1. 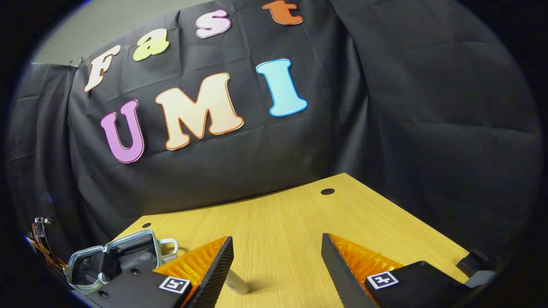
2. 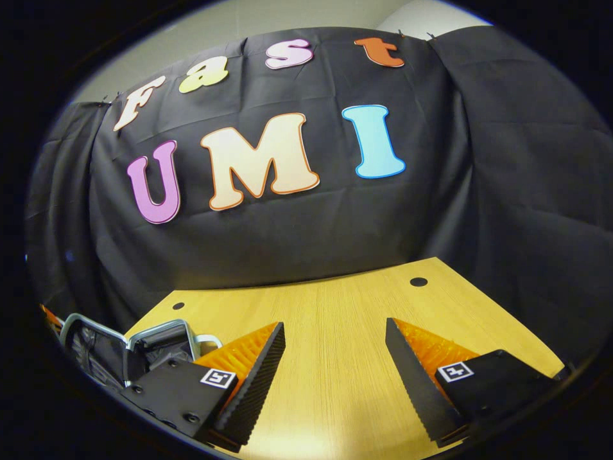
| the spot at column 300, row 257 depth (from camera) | 68.2cm |
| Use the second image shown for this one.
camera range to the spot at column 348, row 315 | 48.0cm |
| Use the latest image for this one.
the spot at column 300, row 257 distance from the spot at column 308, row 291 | 13.3cm |
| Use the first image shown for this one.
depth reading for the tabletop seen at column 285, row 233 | 48.1cm |
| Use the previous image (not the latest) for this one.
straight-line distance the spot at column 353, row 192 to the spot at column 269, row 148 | 39.8cm |
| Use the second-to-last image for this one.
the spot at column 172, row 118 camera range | 71.8cm |
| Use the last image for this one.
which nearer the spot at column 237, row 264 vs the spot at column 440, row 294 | the spot at column 440, row 294 |
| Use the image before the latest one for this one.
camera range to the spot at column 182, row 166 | 73.9cm |
